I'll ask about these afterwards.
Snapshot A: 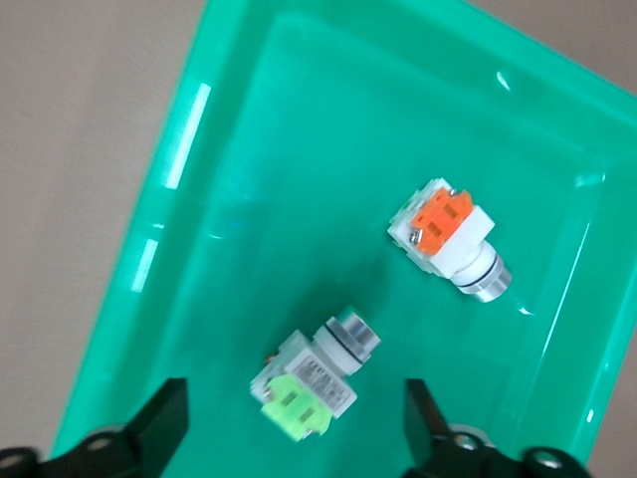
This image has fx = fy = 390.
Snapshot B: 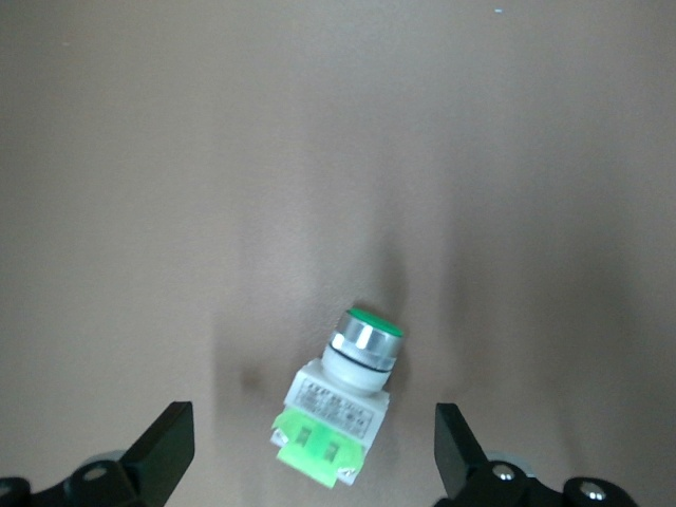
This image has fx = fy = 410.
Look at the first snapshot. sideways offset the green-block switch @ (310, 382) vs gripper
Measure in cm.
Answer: 0.5 centimeters right
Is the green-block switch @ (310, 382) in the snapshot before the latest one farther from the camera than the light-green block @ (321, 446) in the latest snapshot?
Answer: yep
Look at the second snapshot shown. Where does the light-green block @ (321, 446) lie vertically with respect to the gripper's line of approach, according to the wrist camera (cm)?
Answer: 0.7 centimeters down
